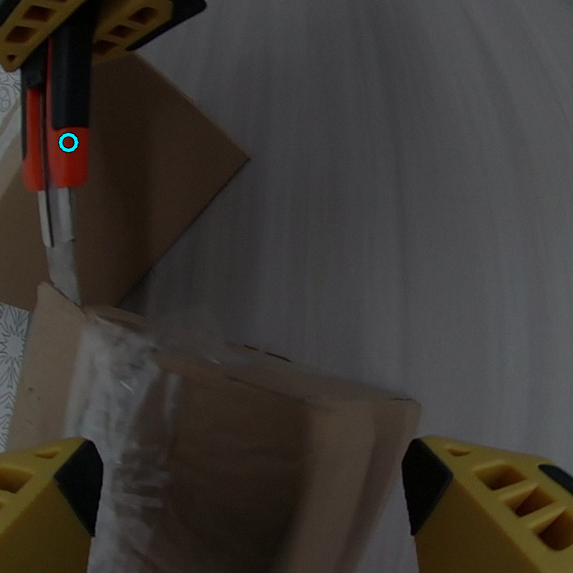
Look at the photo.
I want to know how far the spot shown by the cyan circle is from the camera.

11.1 centimetres

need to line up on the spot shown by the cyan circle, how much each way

5.9 centimetres left and 7.0 centimetres up

